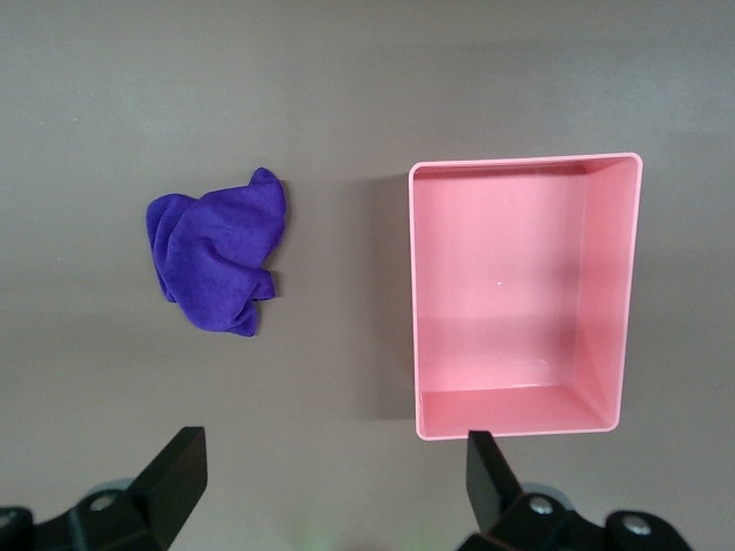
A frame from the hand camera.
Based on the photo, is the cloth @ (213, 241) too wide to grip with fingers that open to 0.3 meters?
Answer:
no
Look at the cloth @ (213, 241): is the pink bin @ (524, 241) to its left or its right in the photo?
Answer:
right
